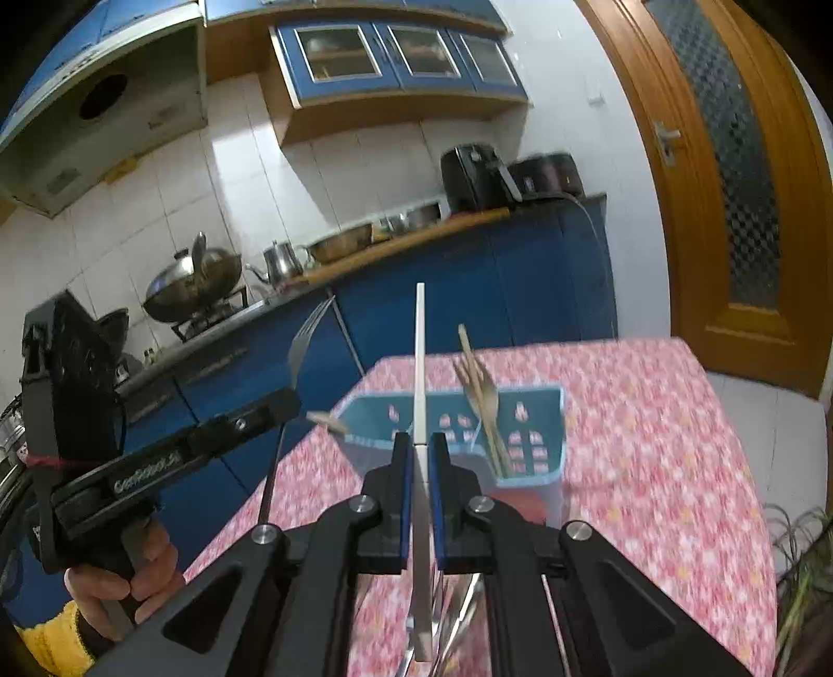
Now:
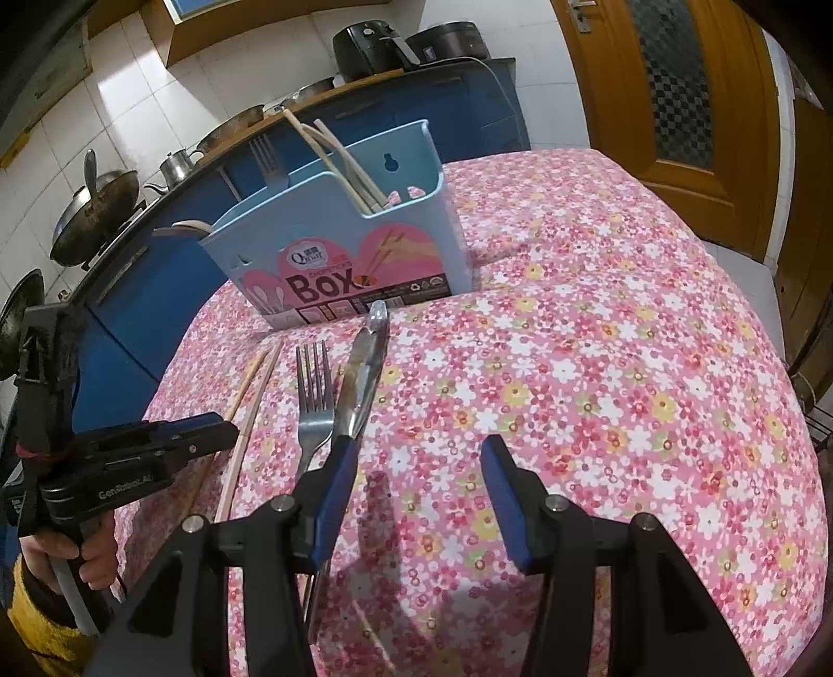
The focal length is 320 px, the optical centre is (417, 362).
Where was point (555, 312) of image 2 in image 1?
hidden
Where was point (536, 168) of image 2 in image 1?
[631, 374]
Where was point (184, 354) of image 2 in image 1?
[279, 485]
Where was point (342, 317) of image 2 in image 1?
hidden
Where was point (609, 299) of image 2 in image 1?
[661, 558]
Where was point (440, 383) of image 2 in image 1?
hidden
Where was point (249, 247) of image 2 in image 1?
[383, 463]
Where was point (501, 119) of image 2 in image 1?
[590, 262]
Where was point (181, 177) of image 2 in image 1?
[284, 273]
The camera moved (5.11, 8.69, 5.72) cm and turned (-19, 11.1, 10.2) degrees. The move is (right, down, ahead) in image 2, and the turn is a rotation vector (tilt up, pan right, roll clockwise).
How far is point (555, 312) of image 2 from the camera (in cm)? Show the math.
Match in image 1: hidden, so can't triangulate
Depth: about 16.4 cm
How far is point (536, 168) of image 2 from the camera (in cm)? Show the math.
Match in image 1: (631, 374)
Lens distortion: too large to triangulate
Depth: about 31.4 cm
